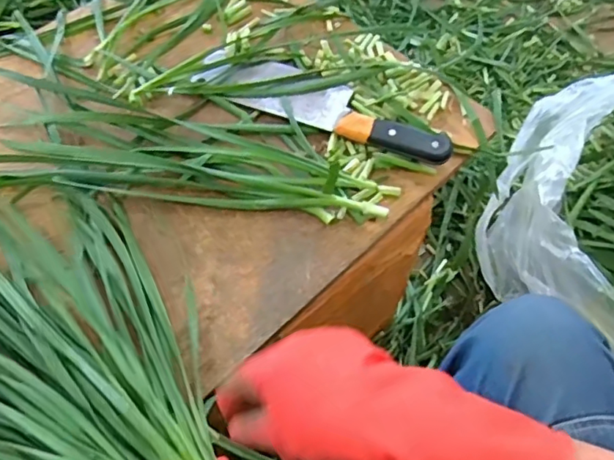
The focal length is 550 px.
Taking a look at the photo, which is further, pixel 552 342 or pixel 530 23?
pixel 530 23

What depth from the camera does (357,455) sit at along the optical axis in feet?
0.884

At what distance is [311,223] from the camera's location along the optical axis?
494 millimetres

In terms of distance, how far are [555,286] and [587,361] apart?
0.271 metres

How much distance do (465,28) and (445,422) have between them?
992 millimetres

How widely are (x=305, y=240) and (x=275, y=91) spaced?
0.169 meters

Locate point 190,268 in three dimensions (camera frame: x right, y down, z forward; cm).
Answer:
(-10.0, 3.3, 47.1)

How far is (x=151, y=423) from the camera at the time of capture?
1.181 feet

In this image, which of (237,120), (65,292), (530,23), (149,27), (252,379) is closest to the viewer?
(252,379)

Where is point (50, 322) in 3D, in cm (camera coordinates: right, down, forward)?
(-19.1, 6.9, 40.9)

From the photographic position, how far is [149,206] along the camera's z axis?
1.648ft

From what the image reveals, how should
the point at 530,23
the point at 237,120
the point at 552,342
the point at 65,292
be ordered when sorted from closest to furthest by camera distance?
the point at 552,342
the point at 65,292
the point at 237,120
the point at 530,23

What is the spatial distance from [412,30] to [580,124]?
499 millimetres

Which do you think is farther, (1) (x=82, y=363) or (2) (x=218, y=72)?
(2) (x=218, y=72)

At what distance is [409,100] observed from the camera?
1.828 feet

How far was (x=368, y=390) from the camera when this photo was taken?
0.277 metres

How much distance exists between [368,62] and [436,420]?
0.415 meters

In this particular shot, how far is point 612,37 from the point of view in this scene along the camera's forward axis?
110.7cm

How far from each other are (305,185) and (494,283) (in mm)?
331

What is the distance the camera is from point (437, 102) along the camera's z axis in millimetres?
561

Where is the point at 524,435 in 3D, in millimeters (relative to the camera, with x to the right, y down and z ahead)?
(106, 100, 269)

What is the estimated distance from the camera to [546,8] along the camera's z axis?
1.136 m

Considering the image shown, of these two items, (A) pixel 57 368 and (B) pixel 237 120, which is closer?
(A) pixel 57 368
